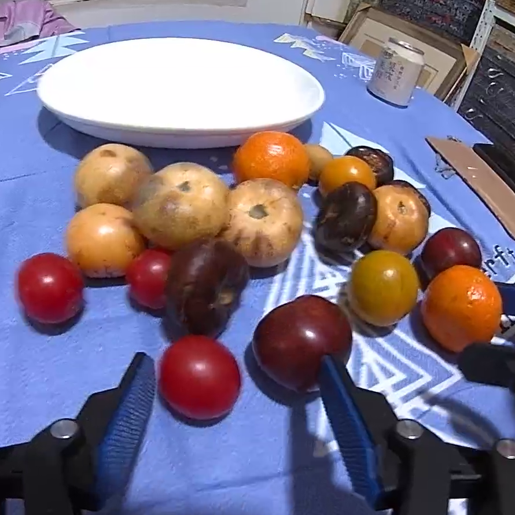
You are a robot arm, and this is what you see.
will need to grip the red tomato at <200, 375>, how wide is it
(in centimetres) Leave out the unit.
2.8
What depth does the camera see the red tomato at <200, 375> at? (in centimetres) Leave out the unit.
11.6
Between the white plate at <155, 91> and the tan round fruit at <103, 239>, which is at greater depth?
white plate
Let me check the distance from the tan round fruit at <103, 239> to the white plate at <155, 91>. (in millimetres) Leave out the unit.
224
